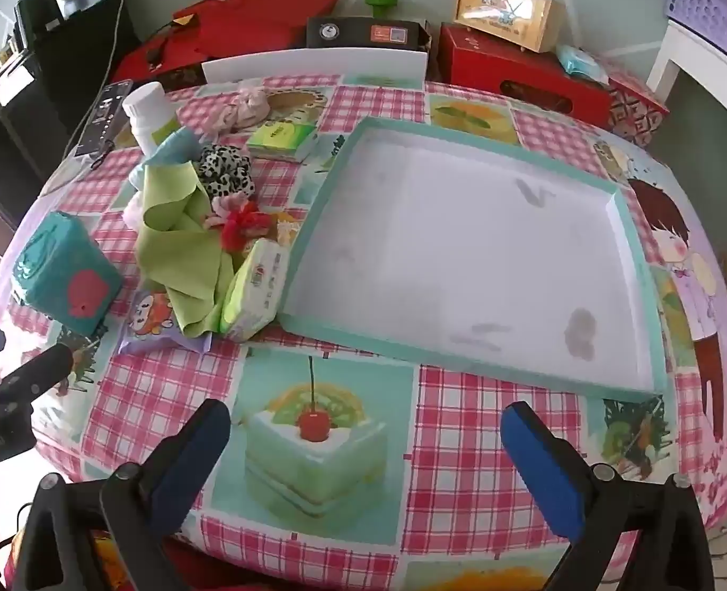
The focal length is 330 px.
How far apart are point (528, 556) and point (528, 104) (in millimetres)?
544

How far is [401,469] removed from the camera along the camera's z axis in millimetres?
170

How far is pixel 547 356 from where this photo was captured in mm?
203

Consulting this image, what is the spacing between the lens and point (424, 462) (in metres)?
0.172

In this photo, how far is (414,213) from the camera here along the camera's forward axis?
0.872 ft

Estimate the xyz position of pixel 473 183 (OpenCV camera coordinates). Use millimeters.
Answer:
(106, -108, 287)

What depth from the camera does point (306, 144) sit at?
301mm

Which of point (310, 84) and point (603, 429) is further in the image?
point (310, 84)

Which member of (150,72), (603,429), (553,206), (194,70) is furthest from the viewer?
(194,70)

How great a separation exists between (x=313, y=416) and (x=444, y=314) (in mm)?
111

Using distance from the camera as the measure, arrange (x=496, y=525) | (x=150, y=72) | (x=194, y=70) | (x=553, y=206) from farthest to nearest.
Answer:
(x=194, y=70) → (x=150, y=72) → (x=553, y=206) → (x=496, y=525)

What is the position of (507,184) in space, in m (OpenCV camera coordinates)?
(0.143, -0.111, 0.289)

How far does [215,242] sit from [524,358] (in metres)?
0.239

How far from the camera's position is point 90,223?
0.284m

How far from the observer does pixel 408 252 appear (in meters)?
0.246

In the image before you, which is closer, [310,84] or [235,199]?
[235,199]

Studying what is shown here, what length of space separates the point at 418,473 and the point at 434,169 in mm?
263

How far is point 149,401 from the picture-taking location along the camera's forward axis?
190mm

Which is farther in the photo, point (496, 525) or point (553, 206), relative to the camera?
point (553, 206)

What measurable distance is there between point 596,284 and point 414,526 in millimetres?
240

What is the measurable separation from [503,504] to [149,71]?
86.7 centimetres

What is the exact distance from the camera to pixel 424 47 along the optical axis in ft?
1.356

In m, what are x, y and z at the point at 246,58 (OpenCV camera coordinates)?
(-0.204, -0.417, 0.431)
